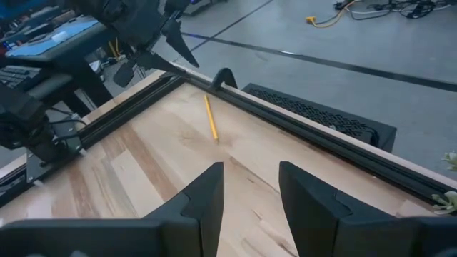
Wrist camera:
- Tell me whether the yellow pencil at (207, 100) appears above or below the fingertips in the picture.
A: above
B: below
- A: above
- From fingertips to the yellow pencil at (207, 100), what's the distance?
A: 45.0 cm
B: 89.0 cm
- A: 45.0 cm
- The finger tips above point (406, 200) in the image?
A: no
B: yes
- B: yes
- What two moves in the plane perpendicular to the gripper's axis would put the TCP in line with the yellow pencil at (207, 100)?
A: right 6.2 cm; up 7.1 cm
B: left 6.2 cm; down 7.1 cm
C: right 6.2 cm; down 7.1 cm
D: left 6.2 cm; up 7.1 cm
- B: left 6.2 cm; down 7.1 cm
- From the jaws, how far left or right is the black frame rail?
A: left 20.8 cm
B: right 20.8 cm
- B: right 20.8 cm
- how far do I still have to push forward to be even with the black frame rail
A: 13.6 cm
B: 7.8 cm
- A: 13.6 cm
